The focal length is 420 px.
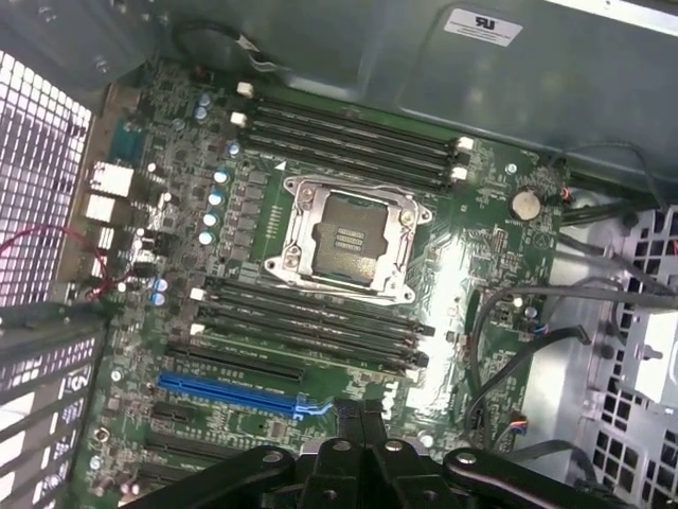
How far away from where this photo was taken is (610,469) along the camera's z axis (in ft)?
0.923

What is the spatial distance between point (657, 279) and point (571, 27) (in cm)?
20.0

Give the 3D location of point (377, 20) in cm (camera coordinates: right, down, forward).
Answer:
(1.9, -11.3, 19.5)

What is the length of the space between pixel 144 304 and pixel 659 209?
14.41 inches

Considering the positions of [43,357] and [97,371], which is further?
[97,371]

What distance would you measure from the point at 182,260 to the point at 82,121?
3.91 inches

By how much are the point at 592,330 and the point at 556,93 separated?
0.599 ft

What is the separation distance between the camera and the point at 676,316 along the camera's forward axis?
0.210 metres

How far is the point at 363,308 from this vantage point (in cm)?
28.3

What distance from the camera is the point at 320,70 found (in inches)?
10.23

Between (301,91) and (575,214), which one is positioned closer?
(301,91)

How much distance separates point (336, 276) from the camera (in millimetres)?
281

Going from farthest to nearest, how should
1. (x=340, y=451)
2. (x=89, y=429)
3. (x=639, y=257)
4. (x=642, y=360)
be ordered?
(x=639, y=257) → (x=89, y=429) → (x=642, y=360) → (x=340, y=451)

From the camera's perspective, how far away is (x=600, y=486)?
10.82 inches

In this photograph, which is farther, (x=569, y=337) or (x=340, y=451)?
(x=569, y=337)

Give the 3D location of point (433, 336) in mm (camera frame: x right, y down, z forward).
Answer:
(64, 51, 277)

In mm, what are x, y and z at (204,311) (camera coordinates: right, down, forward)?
(-85, 33, 267)

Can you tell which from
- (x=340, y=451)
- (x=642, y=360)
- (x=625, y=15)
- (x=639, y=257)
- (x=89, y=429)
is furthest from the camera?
(x=639, y=257)

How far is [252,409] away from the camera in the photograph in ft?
0.914

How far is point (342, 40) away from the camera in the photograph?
220 millimetres

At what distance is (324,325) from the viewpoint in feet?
0.919

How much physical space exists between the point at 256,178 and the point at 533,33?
0.177m

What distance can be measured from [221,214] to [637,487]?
1.039ft
